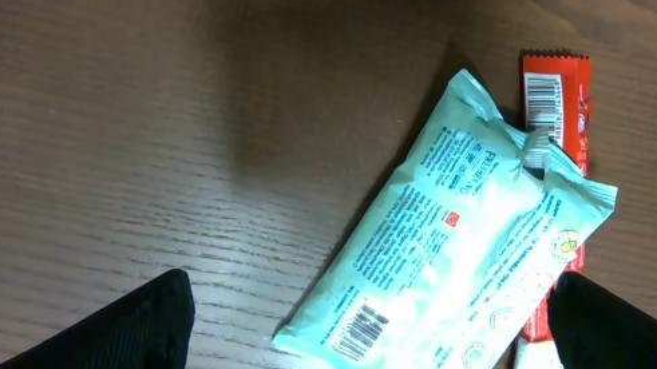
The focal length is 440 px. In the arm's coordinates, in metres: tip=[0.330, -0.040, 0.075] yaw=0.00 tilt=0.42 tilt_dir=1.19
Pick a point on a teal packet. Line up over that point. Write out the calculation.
Teal packet: at (464, 241)
Spot straight below the gripper: (332, 208)
Offset right in the image ≈ 0.047 m
Offset up in the image ≈ -0.008 m
Image right, in the arm's axes = (cos(yaw), sin(yaw)) = (cos(0.00), sin(0.00)) = (1.000, 0.000)
Image up, in the arm's axes = (-sin(yaw), cos(yaw)) = (0.000, 1.000)
Move = offset right × image right + offset up × image up = 0.047 × (1.000, 0.000) + (-0.008) × (0.000, 1.000) = (0.047, -0.008) m
Target = tip + move = (0.330, -0.040) + (0.047, -0.008) = (0.377, -0.048) m
Length of the move = √(0.047² + (-0.008)²) = 0.048 m
Lined up already (within 0.02 m)? 0.048 ≥ 0.02, so no
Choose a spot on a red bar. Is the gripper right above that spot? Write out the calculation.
Red bar: at (562, 102)
Spot straight below the gripper: (332, 208)
Offset right in the image ≈ 0.096 m
Offset up in the image ≈ 0.045 m
Image right, in the arm's axes = (cos(yaw), sin(yaw)) = (cos(0.00), sin(0.00)) = (1.000, 0.000)
Image up, in the arm's axes = (-sin(yaw), cos(yaw)) = (0.000, 1.000)
Move = offset right × image right + offset up × image up = 0.096 × (1.000, 0.000) + 0.045 × (0.000, 1.000) = (0.096, 0.045) m
Target = tip + move = (0.330, -0.040) + (0.096, 0.045) = (0.426, 0.005) m
Length of the move = √(0.096² + 0.045²) = 0.106 m
Lined up (within 0.02 m)? 0.106 ≥ 0.02, so no
